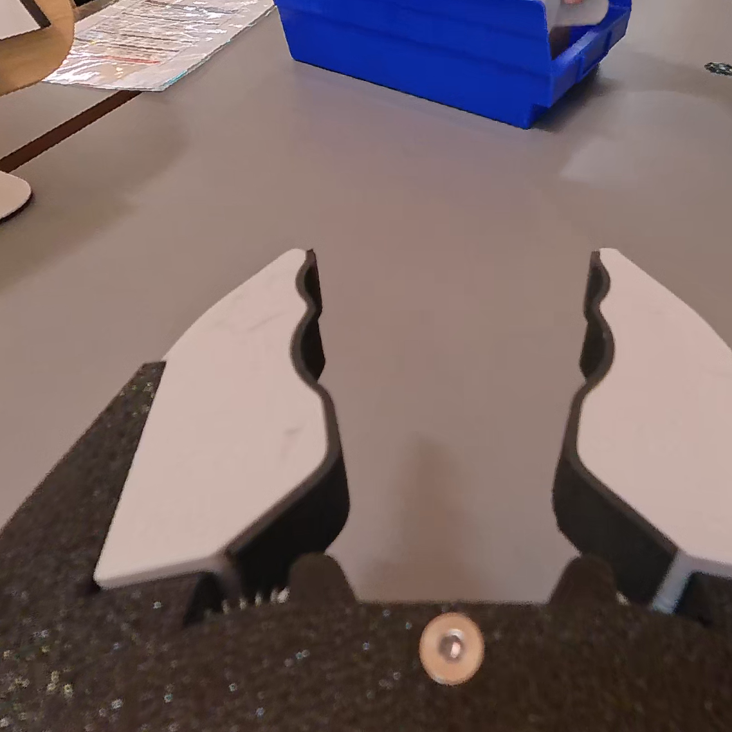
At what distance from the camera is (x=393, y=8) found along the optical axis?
1.262 feet

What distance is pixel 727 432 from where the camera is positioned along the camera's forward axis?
70mm

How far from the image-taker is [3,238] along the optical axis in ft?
1.162

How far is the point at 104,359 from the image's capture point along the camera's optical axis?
0.286 metres

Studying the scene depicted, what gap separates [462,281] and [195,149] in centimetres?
24.8

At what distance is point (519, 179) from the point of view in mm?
355

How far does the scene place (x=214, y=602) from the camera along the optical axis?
0.227ft

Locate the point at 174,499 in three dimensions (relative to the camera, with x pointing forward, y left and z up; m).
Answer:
(0.075, 0.023, -0.016)

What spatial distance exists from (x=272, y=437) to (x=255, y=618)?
27mm

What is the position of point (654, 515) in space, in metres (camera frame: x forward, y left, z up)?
(0.063, -0.036, -0.018)

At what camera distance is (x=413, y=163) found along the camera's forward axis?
0.377m

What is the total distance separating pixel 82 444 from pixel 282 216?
0.942 ft

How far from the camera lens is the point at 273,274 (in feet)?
0.377

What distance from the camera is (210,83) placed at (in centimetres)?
48.3

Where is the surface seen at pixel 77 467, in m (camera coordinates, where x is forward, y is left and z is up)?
(0.081, 0.038, -0.012)
